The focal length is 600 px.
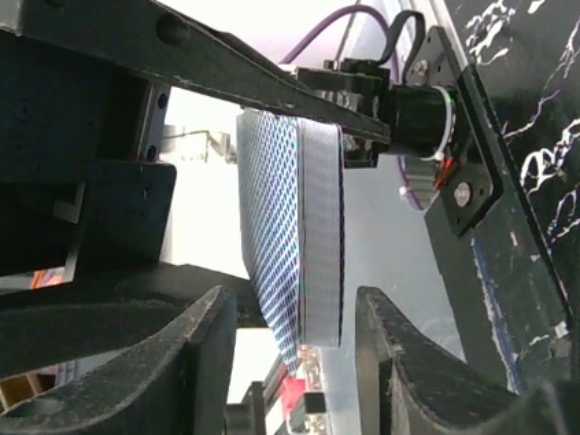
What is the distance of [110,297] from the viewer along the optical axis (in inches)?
7.11

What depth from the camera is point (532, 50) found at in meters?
0.41

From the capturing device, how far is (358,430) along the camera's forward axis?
0.70 meters

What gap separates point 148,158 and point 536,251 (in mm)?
283

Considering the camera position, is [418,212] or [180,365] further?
[418,212]

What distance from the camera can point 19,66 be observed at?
0.16 meters

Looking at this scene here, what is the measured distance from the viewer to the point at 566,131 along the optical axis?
371 millimetres

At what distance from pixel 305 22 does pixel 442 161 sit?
36.8cm

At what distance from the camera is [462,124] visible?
1.608 ft

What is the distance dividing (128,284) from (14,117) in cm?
6.2

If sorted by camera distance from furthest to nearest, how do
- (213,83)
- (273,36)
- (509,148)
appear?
(273,36), (509,148), (213,83)

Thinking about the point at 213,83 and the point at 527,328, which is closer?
the point at 213,83

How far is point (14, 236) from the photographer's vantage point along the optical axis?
18.6 centimetres

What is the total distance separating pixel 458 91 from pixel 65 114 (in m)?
0.40

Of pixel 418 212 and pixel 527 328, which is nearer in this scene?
pixel 527 328

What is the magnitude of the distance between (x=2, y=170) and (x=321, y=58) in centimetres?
73.2

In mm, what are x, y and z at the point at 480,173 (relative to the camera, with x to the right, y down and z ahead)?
(151, -35, 463)

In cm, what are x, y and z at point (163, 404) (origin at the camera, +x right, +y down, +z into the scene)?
(-1.6, 2.5, 7.9)

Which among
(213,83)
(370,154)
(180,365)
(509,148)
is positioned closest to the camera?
(180,365)

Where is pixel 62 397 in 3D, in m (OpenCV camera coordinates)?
(-0.030, 0.023, 0.079)

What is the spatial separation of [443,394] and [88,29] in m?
0.12

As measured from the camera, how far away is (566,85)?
374 mm

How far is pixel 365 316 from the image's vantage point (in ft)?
0.39
